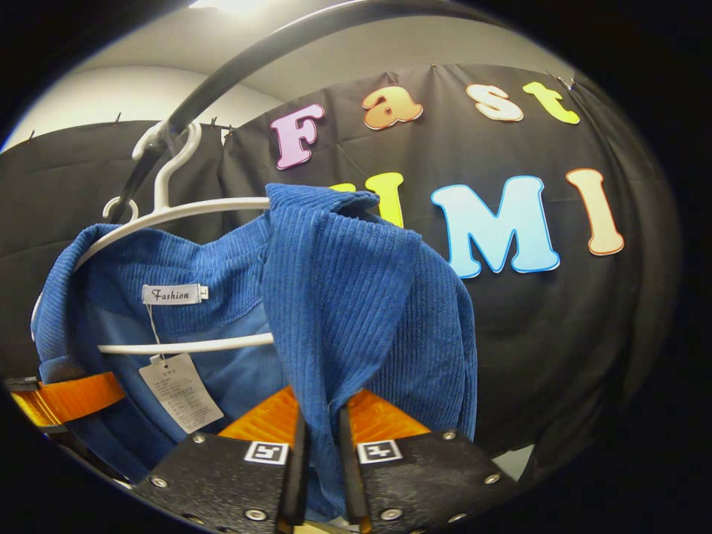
From where the picture was taken, point (472, 262) is about 0.633m away.
In the real scene, point (512, 353) and point (353, 106) are separated by 1.128m, point to point.
From point (242, 162) to point (240, 185) it is 0.149m.
In the depth comparison of point (348, 326) and point (512, 353), the closer one is point (348, 326).
Out of point (354, 391) and point (353, 106), closest to the camera is point (354, 391).
